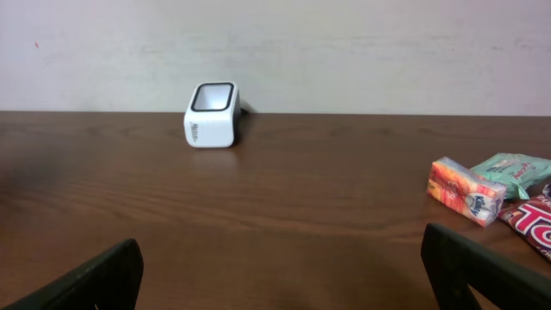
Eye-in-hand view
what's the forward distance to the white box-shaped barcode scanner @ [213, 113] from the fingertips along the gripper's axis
37.8 cm from the fingertips.

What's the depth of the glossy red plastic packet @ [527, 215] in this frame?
About 29.3 cm.

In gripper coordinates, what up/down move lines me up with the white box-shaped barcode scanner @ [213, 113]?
You'd move 6.0 cm down.

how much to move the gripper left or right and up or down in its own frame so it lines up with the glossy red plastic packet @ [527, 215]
The gripper should go 26.8 cm to the right and 11.0 cm down.

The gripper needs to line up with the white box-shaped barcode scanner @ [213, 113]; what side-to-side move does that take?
It's 10.2 cm to the left.

